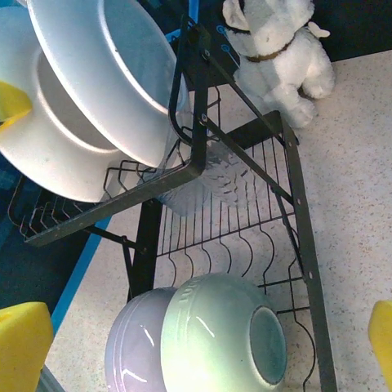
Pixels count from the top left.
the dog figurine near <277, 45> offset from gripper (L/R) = right by 3.7 in
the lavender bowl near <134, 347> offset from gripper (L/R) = left by 2.8 in
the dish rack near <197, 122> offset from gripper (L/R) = left by 0.3 in
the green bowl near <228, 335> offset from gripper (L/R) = right by 0.7 in
